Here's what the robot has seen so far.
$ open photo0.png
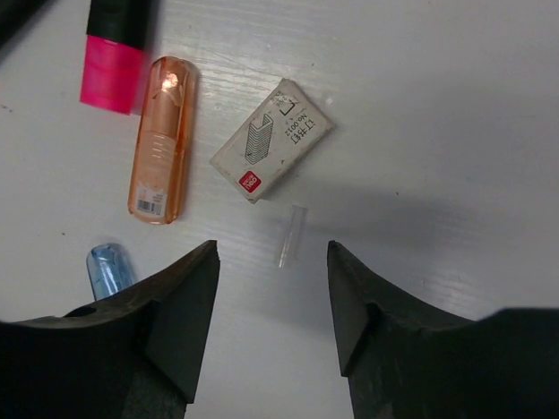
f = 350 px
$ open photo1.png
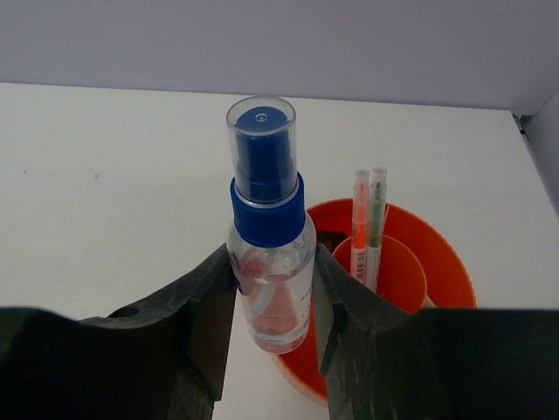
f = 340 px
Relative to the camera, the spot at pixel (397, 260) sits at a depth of 9.0 inches.
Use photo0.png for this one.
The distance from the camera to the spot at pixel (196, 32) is 6.7 inches.
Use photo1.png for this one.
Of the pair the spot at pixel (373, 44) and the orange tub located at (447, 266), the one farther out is the spot at pixel (373, 44).
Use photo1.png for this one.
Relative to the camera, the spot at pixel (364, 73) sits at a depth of 17.0 inches.
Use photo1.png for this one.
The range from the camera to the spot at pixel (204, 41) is 15.7 inches.
